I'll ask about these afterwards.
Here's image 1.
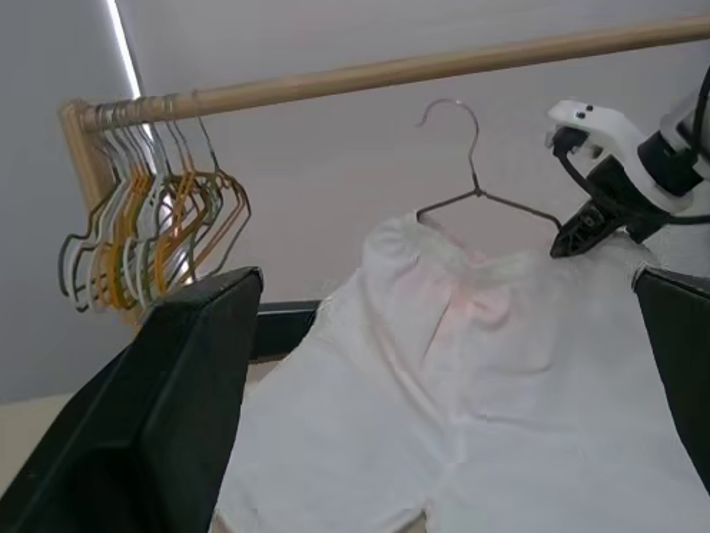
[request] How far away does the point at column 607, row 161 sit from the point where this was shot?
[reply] Its depth is about 409 mm.
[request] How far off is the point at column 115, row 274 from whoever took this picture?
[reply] Depth: 585 mm.
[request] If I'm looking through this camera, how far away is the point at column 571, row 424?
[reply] 421 mm or so.
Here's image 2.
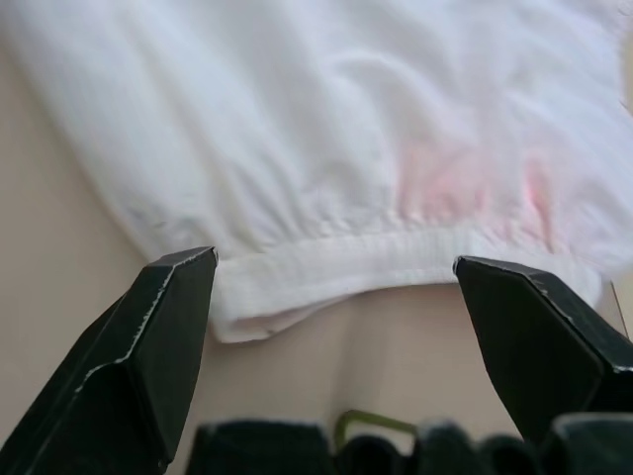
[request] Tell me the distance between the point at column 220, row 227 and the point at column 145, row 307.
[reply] My estimate is 63 mm.
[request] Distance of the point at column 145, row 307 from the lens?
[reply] Around 64 mm.
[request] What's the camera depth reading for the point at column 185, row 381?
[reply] It's 74 mm away.
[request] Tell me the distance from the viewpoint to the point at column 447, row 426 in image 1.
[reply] Depth: 439 mm.
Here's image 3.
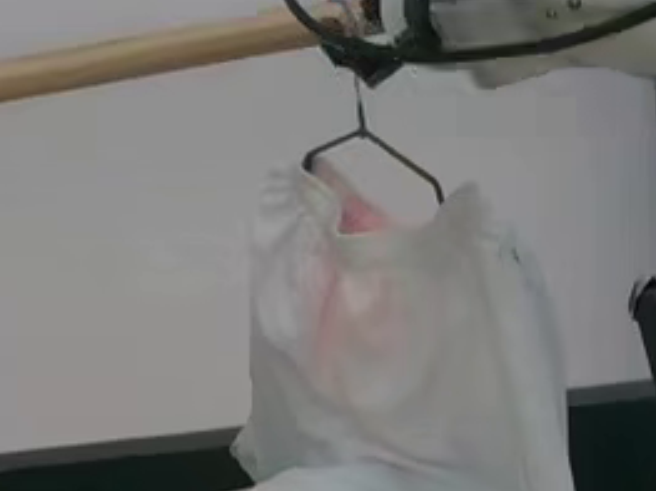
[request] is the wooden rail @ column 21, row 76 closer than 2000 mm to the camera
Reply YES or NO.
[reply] YES
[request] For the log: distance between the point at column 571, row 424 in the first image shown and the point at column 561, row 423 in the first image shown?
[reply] It's about 7 mm.
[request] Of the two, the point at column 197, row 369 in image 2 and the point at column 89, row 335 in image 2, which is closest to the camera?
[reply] The point at column 89, row 335 in image 2 is in front.
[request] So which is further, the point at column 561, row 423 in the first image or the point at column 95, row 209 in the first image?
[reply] I think the point at column 95, row 209 in the first image.
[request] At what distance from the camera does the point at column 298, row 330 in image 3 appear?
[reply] Somewhere near 736 mm.
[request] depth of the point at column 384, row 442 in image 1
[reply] 445 mm from the camera.
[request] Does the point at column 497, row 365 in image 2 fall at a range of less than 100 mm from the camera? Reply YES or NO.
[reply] YES
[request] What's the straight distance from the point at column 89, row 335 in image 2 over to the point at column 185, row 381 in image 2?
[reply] The distance is about 21 mm.
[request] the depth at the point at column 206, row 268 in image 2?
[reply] Maybe 94 mm.
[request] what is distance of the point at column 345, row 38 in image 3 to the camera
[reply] 524 mm from the camera.
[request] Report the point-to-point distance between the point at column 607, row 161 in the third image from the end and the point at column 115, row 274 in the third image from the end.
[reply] That's roughly 473 mm.
